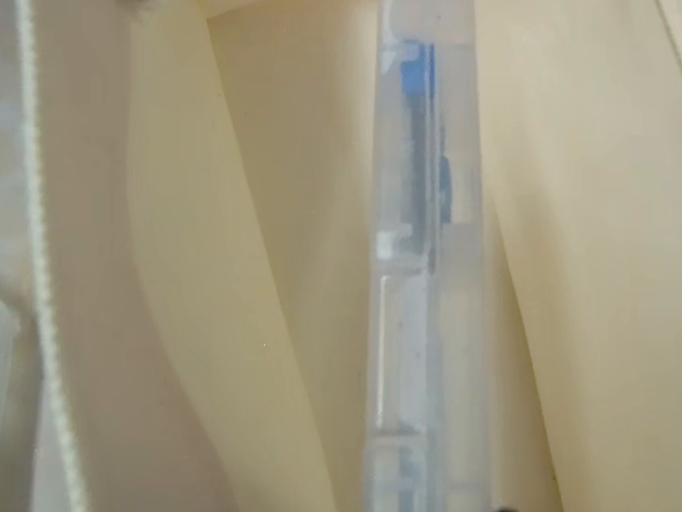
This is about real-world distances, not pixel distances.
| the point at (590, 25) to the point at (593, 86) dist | 0.6 inches |
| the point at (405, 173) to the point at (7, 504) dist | 5.6 inches |
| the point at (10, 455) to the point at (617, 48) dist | 7.2 inches |
